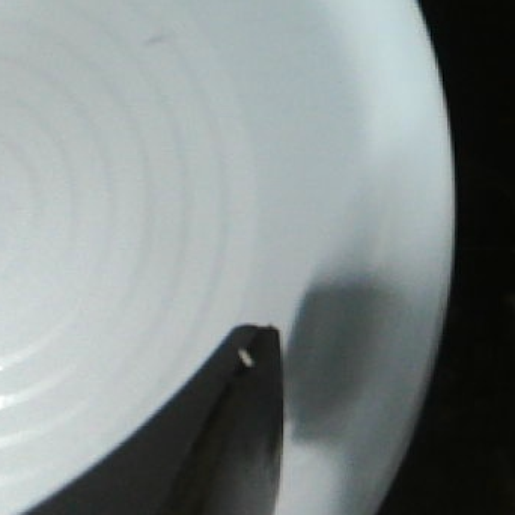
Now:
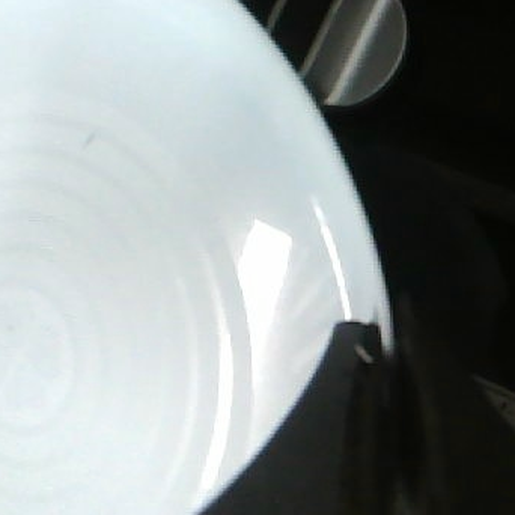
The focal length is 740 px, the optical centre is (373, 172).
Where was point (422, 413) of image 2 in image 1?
on the gripper
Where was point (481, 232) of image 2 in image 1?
out of view
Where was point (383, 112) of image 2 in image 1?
out of view
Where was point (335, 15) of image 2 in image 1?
out of view
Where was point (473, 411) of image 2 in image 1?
on the gripper
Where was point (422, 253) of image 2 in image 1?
out of view
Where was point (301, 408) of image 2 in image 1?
on the gripper
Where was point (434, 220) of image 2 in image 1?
out of view
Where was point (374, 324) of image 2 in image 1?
on the gripper
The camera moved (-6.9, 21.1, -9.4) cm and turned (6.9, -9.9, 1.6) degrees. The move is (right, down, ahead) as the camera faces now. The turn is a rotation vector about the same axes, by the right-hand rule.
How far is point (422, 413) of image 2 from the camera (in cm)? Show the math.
Same point in image 1: it moves with the camera, so can't triangulate
Estimated depth ≈ 8.5 cm
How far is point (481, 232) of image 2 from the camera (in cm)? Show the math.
Same point in image 1: out of view, so can't triangulate
Estimated depth ≈ 20.7 cm
